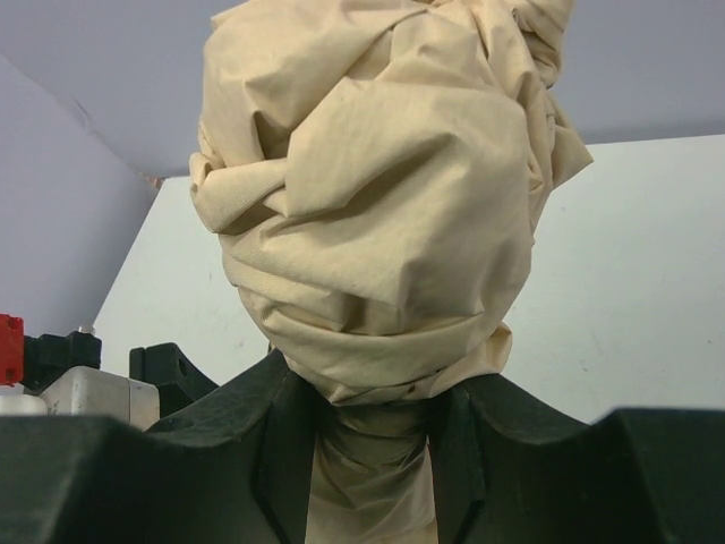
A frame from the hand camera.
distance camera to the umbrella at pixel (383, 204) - 3.1 inches.
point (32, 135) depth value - 28.1 inches.
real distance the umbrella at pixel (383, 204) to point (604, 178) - 21.2 inches.
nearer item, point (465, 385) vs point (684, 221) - Point (465, 385).
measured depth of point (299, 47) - 3.1 inches.
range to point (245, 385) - 3.7 inches.
